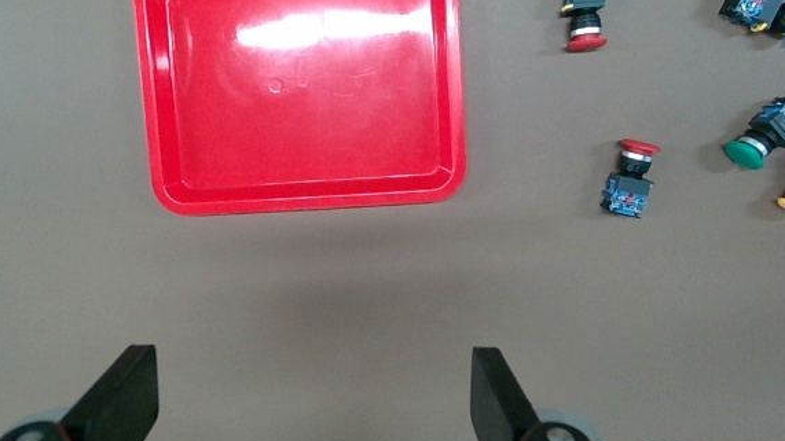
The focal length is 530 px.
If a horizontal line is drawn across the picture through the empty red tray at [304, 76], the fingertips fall below it.
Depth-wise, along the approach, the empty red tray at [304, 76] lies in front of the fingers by 418 millimetres.
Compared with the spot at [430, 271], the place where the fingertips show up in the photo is lower.
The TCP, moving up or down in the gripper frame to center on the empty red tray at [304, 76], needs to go 113 millimetres up.
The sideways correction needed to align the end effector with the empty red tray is 38 millimetres to the left.
